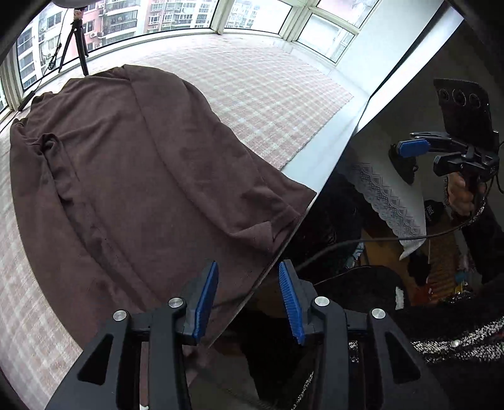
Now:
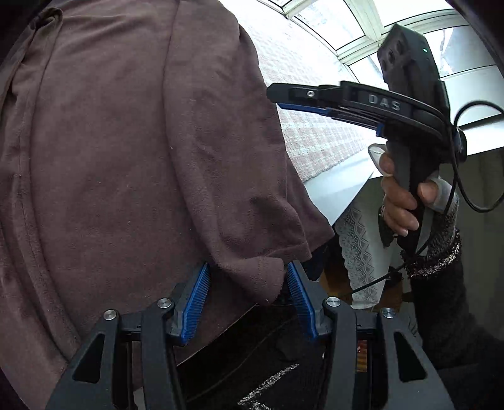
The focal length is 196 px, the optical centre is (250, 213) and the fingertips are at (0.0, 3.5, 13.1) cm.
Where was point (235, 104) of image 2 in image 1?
[208, 145]
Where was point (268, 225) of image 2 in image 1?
[259, 206]
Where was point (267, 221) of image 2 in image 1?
[257, 204]
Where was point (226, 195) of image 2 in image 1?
[224, 201]
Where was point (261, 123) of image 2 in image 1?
[229, 147]
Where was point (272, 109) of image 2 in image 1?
[231, 133]
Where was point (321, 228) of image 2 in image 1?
[306, 193]
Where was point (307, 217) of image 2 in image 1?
[291, 190]
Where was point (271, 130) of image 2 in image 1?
[236, 149]
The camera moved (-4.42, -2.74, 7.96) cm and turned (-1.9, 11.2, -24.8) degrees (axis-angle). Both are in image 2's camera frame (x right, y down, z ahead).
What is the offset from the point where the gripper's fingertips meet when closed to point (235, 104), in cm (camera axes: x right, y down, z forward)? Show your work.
In image 1: (208, 145)
Lens distortion: significant, but it mostly cancels in the depth
With the camera's turn undone = (208, 145) rotated by (1.9, -11.2, 24.8) degrees = (203, 114)
Shift in x = 203 − 235 = -32 px
Pixels from centre = 203 − 250 = -47 px
Depth = (focal length × move right − pixels from centre × move ahead) / shift = (196 × (-4.42) − (-47) × 7.96) / (-32) = (-866.32 − (-374.12)) / (-32) = -492.2 / (-32) = 15.4 cm
Right of the camera ≈ -1.3 cm
Down from the camera ≈ -9.7 cm
Offset = (right, down, depth) − fingertips = (-1.3, -9.7, 15.4) − (0.0, 3.5, 13.1) = (-1.3, -13.2, 2.3) cm
Between the fingers? no
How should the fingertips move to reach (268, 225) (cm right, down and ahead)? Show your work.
In image 1: (259, 206)
Lens distortion: small
With the camera's turn undone = (259, 206) rotated by (1.9, -11.2, 24.8) degrees = (225, 196)
Shift in x = 225 − 268 = -43 px
Pixels from centre = 225 − 250 = -25 px
Depth = (focal length × move right − pixels from centre × move ahead) / shift = (196 × (-4.42) − (-25) × 7.96) / (-43) = (-866.32 − (-199)) / (-43) = -667.32 / (-43) = 15.5 cm
Right of the camera = (x − centre x) × depth / focal length = (268 − 250) × 15.5 / 196 = 1.4 cm
Down from the camera = (y − centre y) × depth / focal length = (225 − 213) × 15.5 / 196 = 0.9 cm
Offset = (right, down, depth) − fingertips = (1.4, 0.9, 15.5) − (0.0, 3.5, 13.1) = (1.4, -2.6, 2.4) cm
Between the fingers? no
